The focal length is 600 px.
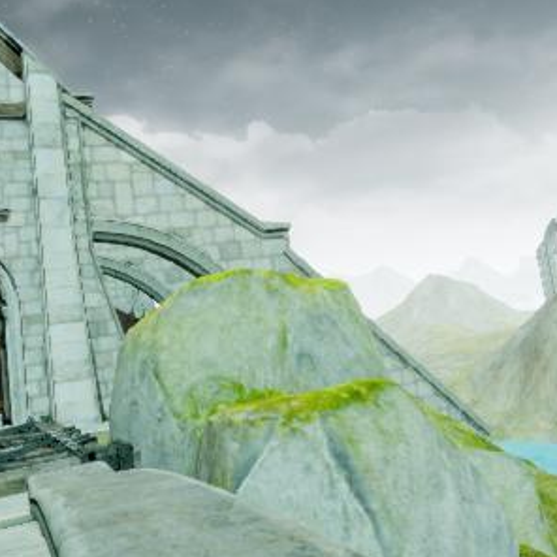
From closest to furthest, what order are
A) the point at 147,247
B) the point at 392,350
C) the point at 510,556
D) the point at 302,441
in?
the point at 302,441 → the point at 510,556 → the point at 147,247 → the point at 392,350

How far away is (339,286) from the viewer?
8307mm

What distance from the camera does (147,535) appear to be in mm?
2170

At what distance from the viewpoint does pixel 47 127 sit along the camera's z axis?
39.0 feet

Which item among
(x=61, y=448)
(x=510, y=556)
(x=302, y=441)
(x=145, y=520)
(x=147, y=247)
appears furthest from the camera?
(x=147, y=247)

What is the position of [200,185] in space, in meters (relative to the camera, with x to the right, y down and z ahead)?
(-1.74, -2.10, 13.12)

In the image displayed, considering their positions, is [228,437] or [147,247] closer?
[228,437]

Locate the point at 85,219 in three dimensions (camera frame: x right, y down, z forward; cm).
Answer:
(-395, -124, 1210)

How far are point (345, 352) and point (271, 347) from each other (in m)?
0.97

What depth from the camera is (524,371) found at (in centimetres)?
3931

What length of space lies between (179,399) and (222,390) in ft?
1.61

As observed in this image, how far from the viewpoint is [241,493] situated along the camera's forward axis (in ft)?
17.1

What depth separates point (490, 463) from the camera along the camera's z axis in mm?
12067

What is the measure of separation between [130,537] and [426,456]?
4284mm

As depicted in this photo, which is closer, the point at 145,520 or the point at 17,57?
the point at 145,520

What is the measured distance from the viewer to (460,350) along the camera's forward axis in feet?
205

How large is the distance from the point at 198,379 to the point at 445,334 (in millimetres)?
70702

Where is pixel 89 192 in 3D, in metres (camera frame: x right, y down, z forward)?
(-3.92, -1.80, 12.21)

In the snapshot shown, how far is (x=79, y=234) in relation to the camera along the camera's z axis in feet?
39.5

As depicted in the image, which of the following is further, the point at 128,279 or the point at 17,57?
the point at 128,279

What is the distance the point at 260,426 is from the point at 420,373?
10428 millimetres

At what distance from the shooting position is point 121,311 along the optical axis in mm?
21541

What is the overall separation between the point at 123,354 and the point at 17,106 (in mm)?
6767
